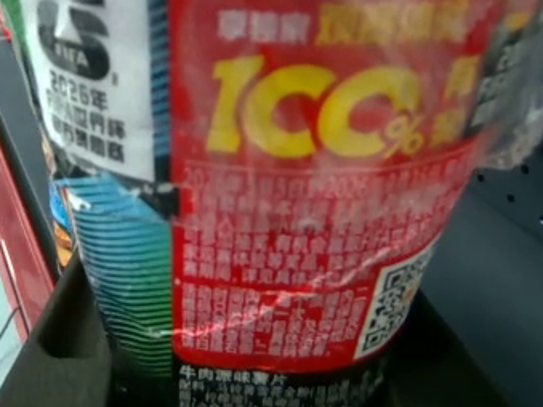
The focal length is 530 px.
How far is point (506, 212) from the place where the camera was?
1.306 feet

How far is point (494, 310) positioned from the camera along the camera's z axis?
34.4cm

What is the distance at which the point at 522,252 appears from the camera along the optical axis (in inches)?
14.85

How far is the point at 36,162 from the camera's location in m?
0.382

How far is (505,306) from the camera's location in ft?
1.132

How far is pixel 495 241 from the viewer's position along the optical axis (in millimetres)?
384

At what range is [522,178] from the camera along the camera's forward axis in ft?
1.265

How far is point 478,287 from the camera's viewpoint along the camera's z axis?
0.355 meters
